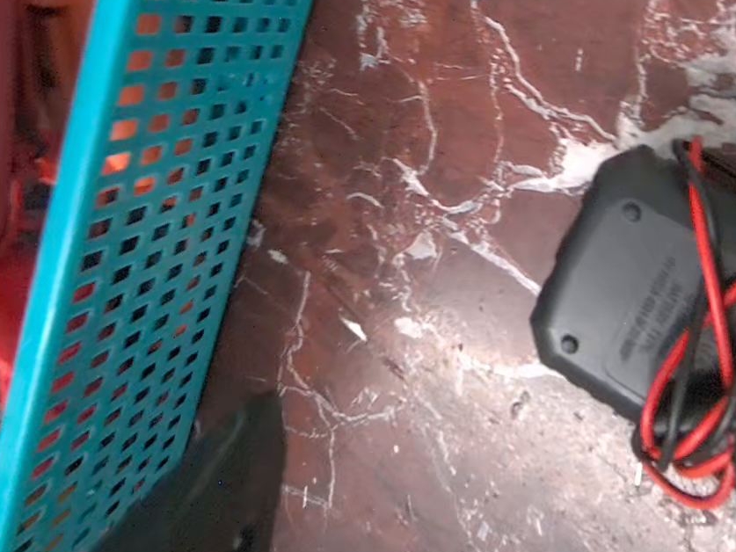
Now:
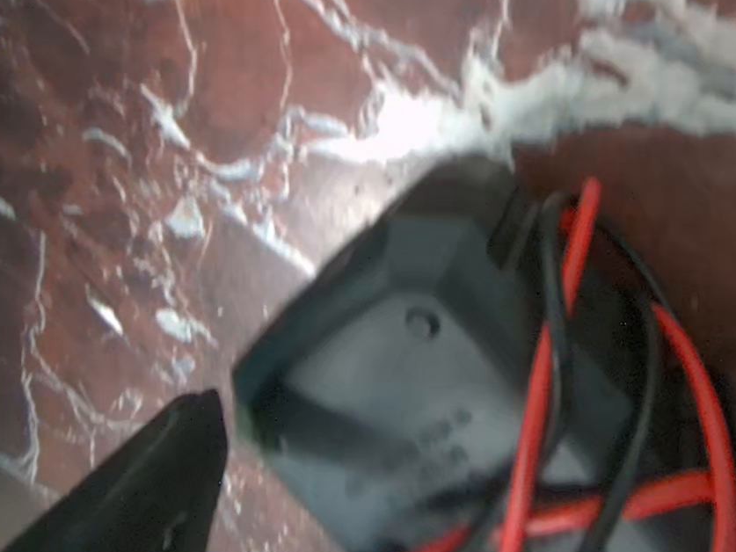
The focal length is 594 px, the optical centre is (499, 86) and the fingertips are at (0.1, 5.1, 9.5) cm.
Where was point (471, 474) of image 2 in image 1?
[687, 299]
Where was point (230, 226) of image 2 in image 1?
[455, 248]
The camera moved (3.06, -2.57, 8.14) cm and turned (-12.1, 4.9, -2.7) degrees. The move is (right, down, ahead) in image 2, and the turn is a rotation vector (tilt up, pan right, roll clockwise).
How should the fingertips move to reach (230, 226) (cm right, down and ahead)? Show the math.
In image 1: (455, 248)
Lens distortion: small
With the camera's turn undone = (455, 248) rotated by (12.1, -4.9, 2.7) degrees = (401, 116)
Disparity in x = 401 - 230 = 171 px
Pixels from centre = 401 - 499 = -98 px
Depth = (focal length × move right - pixels from centre × move ahead) / disparity = (594 × 3.06 - (-98) × 8.14) / 171 = (1817.64 - (-797.72)) / 171 = 2615.36 / 171 = 15.3 cm
Right of the camera ≈ -6.9 cm
Down from the camera ≈ 3.4 cm
From the fingertips = (right, down, depth) - fingertips = (-6.9, 3.4, 15.3) - (0.1, 5.1, 9.5) = (-7.0, -1.7, 5.8) cm
Between the fingers? no
